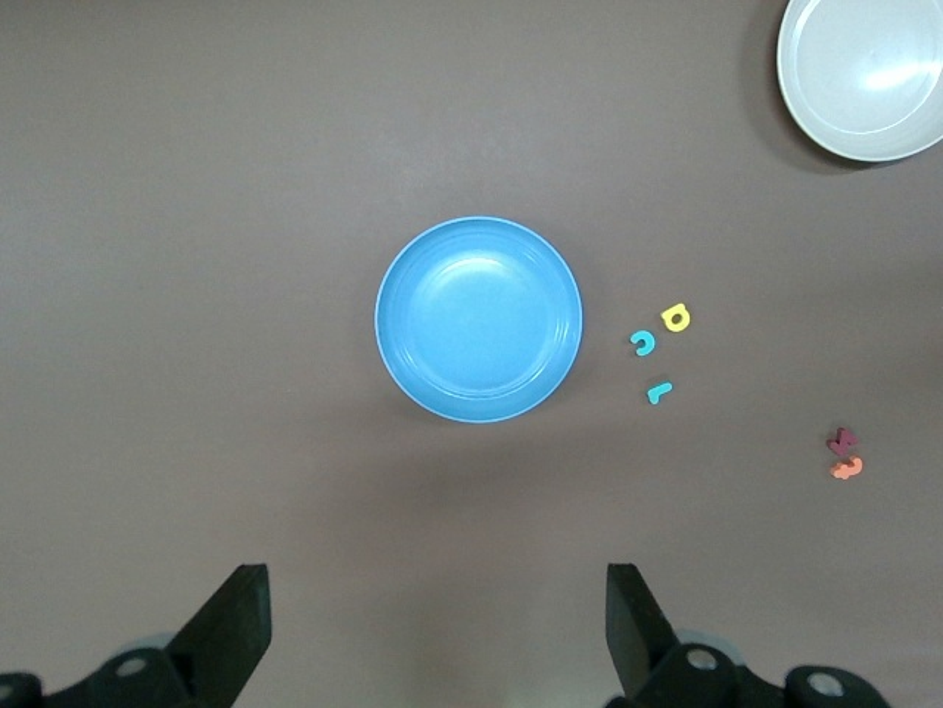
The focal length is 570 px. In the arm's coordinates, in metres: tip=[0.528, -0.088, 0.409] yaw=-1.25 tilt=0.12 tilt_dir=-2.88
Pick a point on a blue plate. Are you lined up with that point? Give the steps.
Blue plate: pixel (479, 310)
Spot straight below the gripper: (468, 337)
Offset right in the image ≈ 0.012 m
Offset up in the image ≈ 0.027 m
Image right, in the arm's axes = (cos(yaw), sin(yaw)) = (cos(-1.25), sin(-1.25)) = (0.315, -0.949)
Image up, in the arm's axes = (-sin(yaw), cos(yaw)) = (0.949, 0.315)
Move = offset right × image right + offset up × image up = 0.012 × (0.315, -0.949) + 0.027 × (0.949, 0.315) = (0.029, -0.003) m
New position = tip + move = (0.528, -0.088) + (0.029, -0.003) = (0.557, -0.091) m
Distance to move = √(0.029² + (-0.003)²) = 0.029 m
Lined up (within 0.02 m)? 0.029 ≥ 0.02, so no
